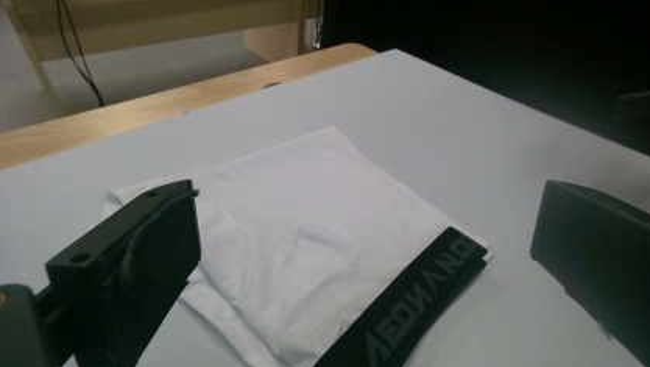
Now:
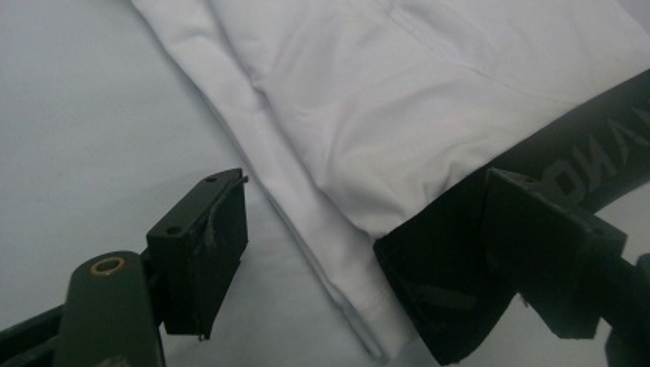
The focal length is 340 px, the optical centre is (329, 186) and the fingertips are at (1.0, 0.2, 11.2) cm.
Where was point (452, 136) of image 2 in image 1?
[341, 306]
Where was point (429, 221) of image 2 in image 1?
[332, 359]
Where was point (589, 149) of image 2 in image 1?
[414, 290]
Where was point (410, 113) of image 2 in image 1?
[318, 298]
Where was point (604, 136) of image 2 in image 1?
[421, 281]
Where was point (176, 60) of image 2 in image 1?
[186, 301]
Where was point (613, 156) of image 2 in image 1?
[428, 291]
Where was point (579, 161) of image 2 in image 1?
[409, 299]
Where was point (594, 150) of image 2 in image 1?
[417, 291]
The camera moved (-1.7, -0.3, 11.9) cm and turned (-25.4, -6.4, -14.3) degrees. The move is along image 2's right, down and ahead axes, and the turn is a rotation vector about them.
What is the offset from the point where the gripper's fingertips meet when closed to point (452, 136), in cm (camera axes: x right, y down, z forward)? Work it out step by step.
In image 1: (341, 306)
Lens distortion: small
Without the rotation = (341, 306) rotated by (25.4, 6.4, 14.3) degrees = (368, 156)
Parallax in x = 368 - 452 = -84 px
Pixels from centre = 368 - 329 = 39 px
Depth = (focal length × move right - pixels from centre × move ahead) / parallax = (340 × (-1.7) - 39 × 11.9) / (-84) = (-578 - 464.1) / (-84) = -1042.1 / (-84) = 12.4 cm
Right of the camera = (x - centre x) × depth / focal length = (452 - 329) × 12.4 / 340 = 4.5 cm
Down from the camera = (y - centre y) × depth / focal length = (136 - 186) × 12.4 / 340 = -1.8 cm
From the fingertips = (right, down, depth) - fingertips = (4.5, -1.8, 12.4) - (1.0, 0.2, 11.2) = (3.5, -2.0, 1.2) cm
Between the fingers? no
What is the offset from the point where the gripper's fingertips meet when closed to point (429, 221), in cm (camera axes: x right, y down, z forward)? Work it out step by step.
In image 1: (332, 359)
Lens distortion: small
Without the rotation = (332, 359) rotated by (25.4, 6.4, 14.3) degrees = (347, 197)
Parallax in x = 347 - 429 = -82 px
Pixels from centre = 347 - 329 = 18 px
Depth = (focal length × move right - pixels from centre × move ahead) / parallax = (340 × (-1.7) - 18 × 11.9) / (-82) = (-578 - 214.2) / (-82) = -792.2 / (-82) = 9.7 cm
Right of the camera = (x - centre x) × depth / focal length = (429 - 329) × 9.7 / 340 = 2.9 cm
Down from the camera = (y - centre y) × depth / focal length = (221 - 186) × 9.7 / 340 = 1.0 cm
From the fingertips = (right, down, depth) - fingertips = (2.9, 1.0, 9.7) - (1.0, 0.2, 11.2) = (1.9, 0.8, -1.5) cm
Between the fingers? yes
